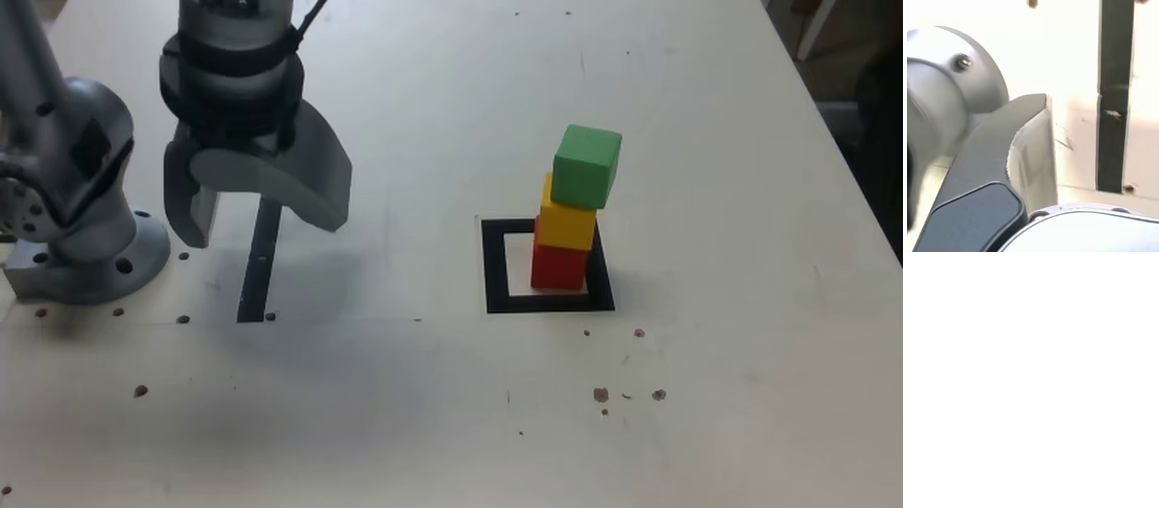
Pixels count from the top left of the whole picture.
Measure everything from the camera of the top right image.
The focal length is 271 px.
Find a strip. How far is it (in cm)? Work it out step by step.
Location: (1114, 80)
Endpoints: (1098, 84), (1129, 86)
Span in the image = sqrt((1129 - 1098)^2 + (86 - 84)^2) = 31 px
Real span: about 1.9 cm
Depth = focal length * real span / span in the image = 271 * 1.9 / 31 = 16.6 cm
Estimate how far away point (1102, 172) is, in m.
0.206
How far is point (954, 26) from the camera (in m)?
0.186
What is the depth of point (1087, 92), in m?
0.181
